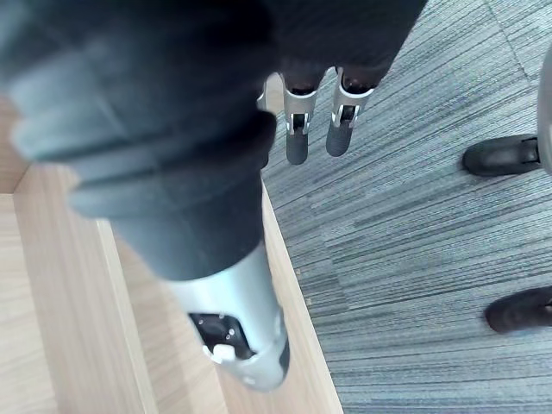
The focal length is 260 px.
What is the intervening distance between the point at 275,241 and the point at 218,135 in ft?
2.237

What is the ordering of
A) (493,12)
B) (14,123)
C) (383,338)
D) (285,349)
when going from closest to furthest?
(285,349)
(14,123)
(493,12)
(383,338)

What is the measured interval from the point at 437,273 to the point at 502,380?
0.224 metres

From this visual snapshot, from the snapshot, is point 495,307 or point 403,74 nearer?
point 495,307

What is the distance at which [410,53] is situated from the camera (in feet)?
1.752

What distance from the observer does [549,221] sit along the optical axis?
0.439m

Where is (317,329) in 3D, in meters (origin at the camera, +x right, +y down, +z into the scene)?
(0.134, 0.303, 0.698)

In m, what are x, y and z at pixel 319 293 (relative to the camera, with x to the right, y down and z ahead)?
(0.137, 0.203, 0.687)

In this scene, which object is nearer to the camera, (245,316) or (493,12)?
(245,316)

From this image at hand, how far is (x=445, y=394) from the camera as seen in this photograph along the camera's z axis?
21.27 inches

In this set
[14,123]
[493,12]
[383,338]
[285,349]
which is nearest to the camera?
[285,349]

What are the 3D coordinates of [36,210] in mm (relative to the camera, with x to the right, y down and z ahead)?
(-437, -12, 496)

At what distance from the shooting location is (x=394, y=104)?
55.7 cm

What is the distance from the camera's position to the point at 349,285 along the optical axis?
0.641 metres

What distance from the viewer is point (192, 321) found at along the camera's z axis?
6.9 centimetres

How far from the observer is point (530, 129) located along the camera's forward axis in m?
0.444

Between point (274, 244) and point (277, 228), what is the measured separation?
0.052 meters

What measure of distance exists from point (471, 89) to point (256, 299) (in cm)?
62.2

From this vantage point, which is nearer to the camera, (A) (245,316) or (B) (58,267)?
(A) (245,316)

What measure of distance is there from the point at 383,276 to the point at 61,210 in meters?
0.642

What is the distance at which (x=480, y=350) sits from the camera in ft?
1.652

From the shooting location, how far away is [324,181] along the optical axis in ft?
2.151

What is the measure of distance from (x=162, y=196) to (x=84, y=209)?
1.7 cm
